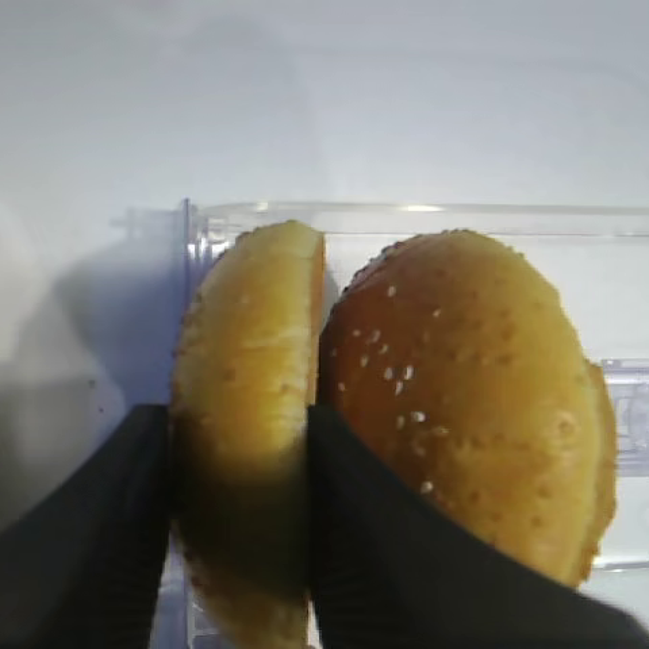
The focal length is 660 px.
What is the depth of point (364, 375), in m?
0.134
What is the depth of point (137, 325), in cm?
19.9
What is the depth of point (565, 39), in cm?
22.0
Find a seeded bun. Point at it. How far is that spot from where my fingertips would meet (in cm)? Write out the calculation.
Where the fingertips would meet: at (236, 439), depth ≈ 12.2 cm
Seeded bun: at (456, 368), depth ≈ 11.9 cm
Forward = object depth - fingertip depth = 11.9 - 12.2 = -0.3 cm
Right of the fingertips ≈ 4.0 cm
Down from the fingertips ≈ -1.4 cm
Straight-line distance = √(forward² + right² + down²) = √((-0.3)² + 4.0² + (-1.4)²) = 4.2 cm
